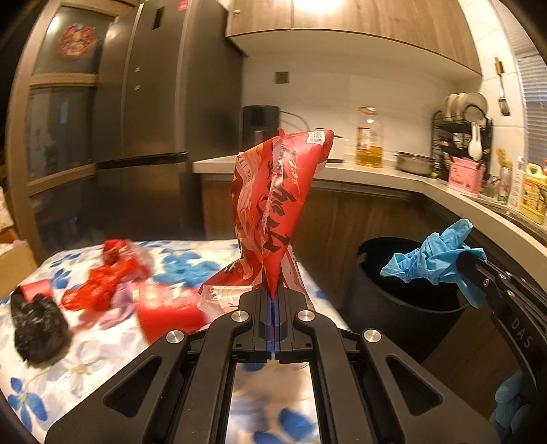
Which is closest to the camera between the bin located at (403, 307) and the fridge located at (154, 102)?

The bin, by the look of it.

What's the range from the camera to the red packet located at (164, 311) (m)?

Around 0.201 metres.

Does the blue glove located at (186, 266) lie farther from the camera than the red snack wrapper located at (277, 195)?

yes

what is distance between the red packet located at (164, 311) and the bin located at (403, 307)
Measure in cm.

That's roughly 27.5 centimetres.

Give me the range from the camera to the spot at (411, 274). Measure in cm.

The depth is 15.3 centimetres.

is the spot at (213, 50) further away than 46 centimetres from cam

yes

